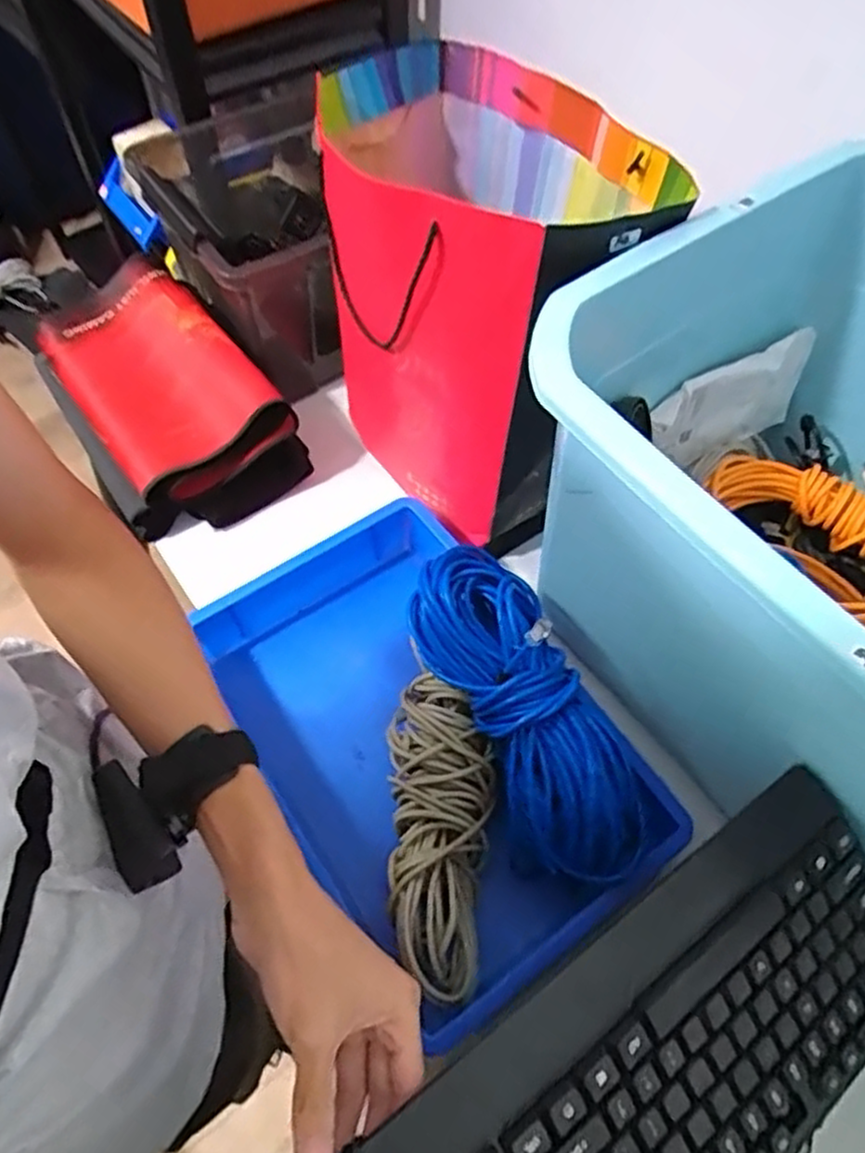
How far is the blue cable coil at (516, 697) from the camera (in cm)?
63.8
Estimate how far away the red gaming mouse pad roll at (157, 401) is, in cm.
85.4
